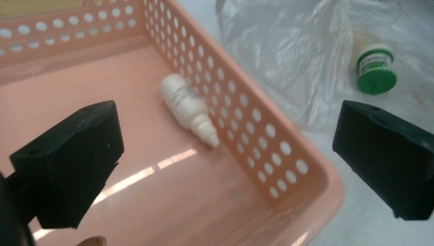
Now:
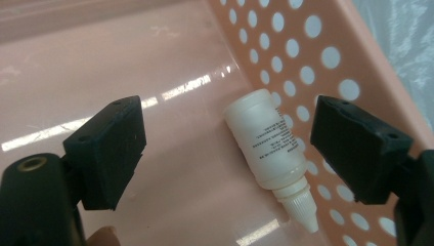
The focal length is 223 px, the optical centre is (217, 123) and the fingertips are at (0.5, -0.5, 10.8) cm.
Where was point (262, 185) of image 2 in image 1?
[183, 125]
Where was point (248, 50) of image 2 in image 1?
[172, 62]
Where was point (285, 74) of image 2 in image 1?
[186, 62]
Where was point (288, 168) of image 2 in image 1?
[191, 107]
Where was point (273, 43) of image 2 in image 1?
[178, 50]
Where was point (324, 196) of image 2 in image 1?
[220, 124]
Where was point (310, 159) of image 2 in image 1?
[210, 106]
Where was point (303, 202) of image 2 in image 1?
[204, 127]
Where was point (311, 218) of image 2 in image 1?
[211, 136]
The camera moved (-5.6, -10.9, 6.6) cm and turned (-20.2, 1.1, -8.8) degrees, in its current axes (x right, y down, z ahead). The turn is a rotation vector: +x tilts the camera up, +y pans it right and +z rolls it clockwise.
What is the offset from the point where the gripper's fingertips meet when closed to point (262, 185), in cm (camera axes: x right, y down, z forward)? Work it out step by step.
In image 1: (183, 125)
Lens distortion: small
With the camera's turn undone = (183, 125) rotated by (20.2, -1.1, 8.8) degrees = (183, 37)
Shift in y = 37 − 185 = -148 px
Pixels from centre = 37 − 123 = -86 px
Depth = (focal length × move down − pixels from centre × move ahead) / shift = (223 × (-10.9) − (-86) × 6.6) / (-148) = (-2430.7 − (-567.6)) / (-148) = -1863.1 / (-148) = 12.6 cm
Right of the camera = (x − centre x) × depth / focal length = (262 − 217) × 12.6 / 223 = 2.5 cm
Down from the camera = (y − centre y) × depth / focal length = (185 − 123) × 12.6 / 223 = 3.5 cm
Offset = (right, down, depth) − fingertips = (2.5, 3.5, 12.6) − (0.5, -0.5, 10.8) = (2.0, 4.0, 1.8) cm
Between the fingers? no
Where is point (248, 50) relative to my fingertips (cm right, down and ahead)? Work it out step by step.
In image 1: (172, 62)
Lens distortion: small
With the camera's turn undone = (172, 62) rotated by (20.2, -1.1, 8.8) degrees = (177, -45)
Shift in y = -45 − 50 = -95 px
Pixels from centre = -45 − 123 = -168 px
Depth = (focal length × move down − pixels from centre × move ahead) / shift = (223 × (-10.9) − (-168) × 6.6) / (-95) = (-2430.7 − (-1108.8)) / (-95) = -1321.9 / (-95) = 13.9 cm
Right of the camera = (x − centre x) × depth / focal length = (248 − 217) × 13.9 / 223 = 1.9 cm
Down from the camera = (y − centre y) × depth / focal length = (50 − 123) × 13.9 / 223 = -4.6 cm
Offset = (right, down, depth) − fingertips = (1.9, -4.6, 13.9) − (0.5, -0.5, 10.8) = (1.4, -4.1, 3.1) cm
Between the fingers? no
